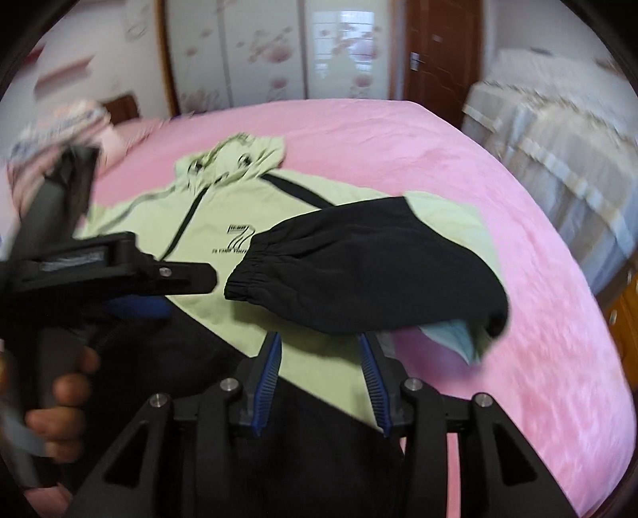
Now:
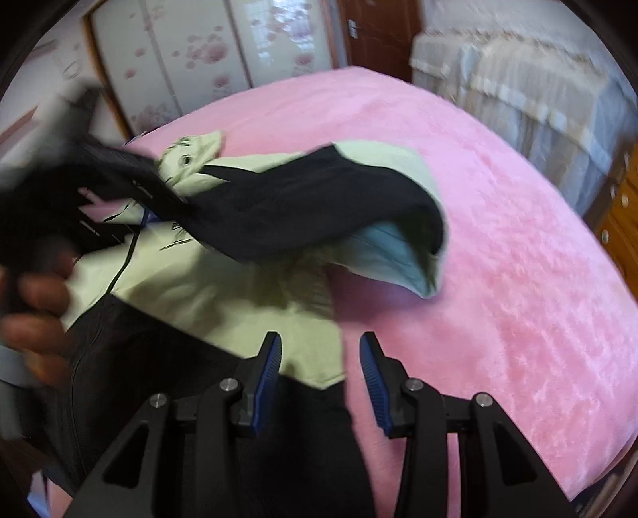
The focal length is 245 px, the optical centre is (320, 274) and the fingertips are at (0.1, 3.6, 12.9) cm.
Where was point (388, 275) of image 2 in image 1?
[446, 339]
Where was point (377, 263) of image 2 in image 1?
[438, 326]
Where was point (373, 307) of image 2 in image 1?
[426, 365]
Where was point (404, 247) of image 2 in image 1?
[462, 316]
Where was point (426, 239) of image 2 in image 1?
[483, 314]
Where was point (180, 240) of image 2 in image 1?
[236, 247]
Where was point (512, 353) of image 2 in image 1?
[527, 419]
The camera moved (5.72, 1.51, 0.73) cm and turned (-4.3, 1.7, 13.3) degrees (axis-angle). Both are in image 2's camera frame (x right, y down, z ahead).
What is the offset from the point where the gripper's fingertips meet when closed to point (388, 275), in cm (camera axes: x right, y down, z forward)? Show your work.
In image 1: (446, 339)
Lens distortion: too large to triangulate
Estimated depth ≈ 16.5 cm
Right of the camera = (x - centre x) * depth / focal length = (388 - 320) * 16.5 / 245 = 4.6 cm
Down from the camera = (y - centre y) * depth / focal length = (275 - 274) * 16.5 / 245 = 0.1 cm
From the fingertips = (right, down, depth) - fingertips = (4.6, 0.1, 16.5) - (0.1, 3.6, 12.9) = (4.5, -3.5, 3.6) cm
Would closing now pinch that exact spot? no
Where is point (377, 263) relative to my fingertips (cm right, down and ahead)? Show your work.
In image 1: (438, 326)
Lens distortion: too large to triangulate
Estimated depth ≈ 16.8 cm
Right of the camera = (x - centre x) * depth / focal length = (377 - 320) * 16.8 / 245 = 3.9 cm
Down from the camera = (y - centre y) * depth / focal length = (263 - 274) * 16.8 / 245 = -0.8 cm
From the fingertips = (right, down, depth) - fingertips = (3.9, -0.8, 16.8) - (0.1, 3.6, 12.9) = (3.8, -4.4, 3.9) cm
Would closing now pinch that exact spot? no
